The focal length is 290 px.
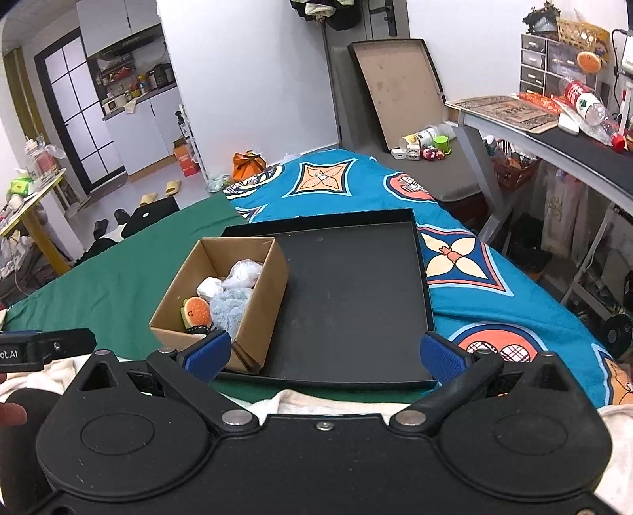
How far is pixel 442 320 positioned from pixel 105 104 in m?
2.860

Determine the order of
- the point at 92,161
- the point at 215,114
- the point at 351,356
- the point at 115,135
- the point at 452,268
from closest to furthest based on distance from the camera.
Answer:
the point at 351,356
the point at 452,268
the point at 215,114
the point at 115,135
the point at 92,161

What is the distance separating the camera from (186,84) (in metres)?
1.232

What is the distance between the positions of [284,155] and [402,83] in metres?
0.990

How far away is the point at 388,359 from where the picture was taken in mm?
359

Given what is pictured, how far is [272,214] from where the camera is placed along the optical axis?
0.653 meters

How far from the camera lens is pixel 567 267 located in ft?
1.989

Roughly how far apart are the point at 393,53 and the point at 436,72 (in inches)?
7.14

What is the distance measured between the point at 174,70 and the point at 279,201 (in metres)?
1.178

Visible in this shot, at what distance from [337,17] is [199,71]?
0.751m

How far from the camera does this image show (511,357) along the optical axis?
0.319 metres

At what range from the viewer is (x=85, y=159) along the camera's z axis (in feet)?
7.156

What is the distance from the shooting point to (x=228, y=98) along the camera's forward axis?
137.2cm

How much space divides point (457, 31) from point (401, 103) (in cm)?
33.9

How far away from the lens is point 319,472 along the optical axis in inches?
1.65

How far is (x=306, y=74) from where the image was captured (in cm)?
144.1

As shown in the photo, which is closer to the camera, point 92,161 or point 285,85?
point 285,85

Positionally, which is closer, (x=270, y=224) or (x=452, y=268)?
(x=452, y=268)

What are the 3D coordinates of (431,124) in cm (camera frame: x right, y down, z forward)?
(37.0, -46.8, 89.4)

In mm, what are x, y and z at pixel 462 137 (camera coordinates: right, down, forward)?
(261, -234, 482)

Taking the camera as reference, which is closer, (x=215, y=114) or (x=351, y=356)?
(x=351, y=356)

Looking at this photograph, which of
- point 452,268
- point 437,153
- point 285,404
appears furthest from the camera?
point 437,153

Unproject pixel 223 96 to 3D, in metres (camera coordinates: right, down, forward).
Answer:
(-0.544, -0.888, 1.353)
